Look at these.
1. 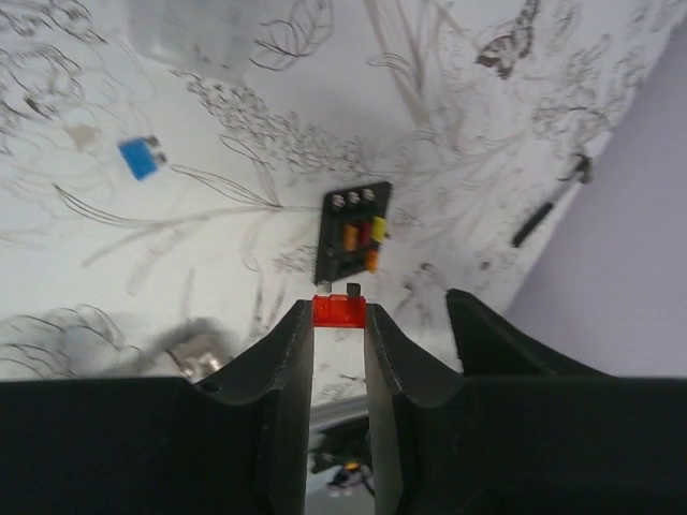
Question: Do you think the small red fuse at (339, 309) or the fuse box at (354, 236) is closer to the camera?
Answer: small red fuse

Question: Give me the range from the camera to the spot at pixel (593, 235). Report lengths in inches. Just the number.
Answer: 25.5

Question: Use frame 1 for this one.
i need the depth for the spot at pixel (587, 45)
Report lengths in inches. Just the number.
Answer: 17.8

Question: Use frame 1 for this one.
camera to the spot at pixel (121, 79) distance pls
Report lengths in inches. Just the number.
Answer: 7.8

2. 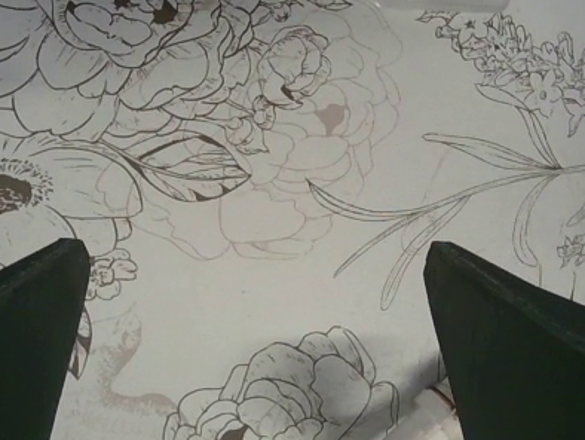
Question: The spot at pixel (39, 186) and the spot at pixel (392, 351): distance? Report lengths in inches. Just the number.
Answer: 7.1

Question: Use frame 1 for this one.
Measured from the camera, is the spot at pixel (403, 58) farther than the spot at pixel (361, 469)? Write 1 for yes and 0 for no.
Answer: 0

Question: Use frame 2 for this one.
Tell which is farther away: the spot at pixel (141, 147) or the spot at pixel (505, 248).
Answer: spot at pixel (505, 248)

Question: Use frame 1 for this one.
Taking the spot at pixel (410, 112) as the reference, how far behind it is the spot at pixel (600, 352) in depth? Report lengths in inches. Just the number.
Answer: 12.1

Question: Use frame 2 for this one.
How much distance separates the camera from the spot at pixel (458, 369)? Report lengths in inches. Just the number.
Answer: 5.2

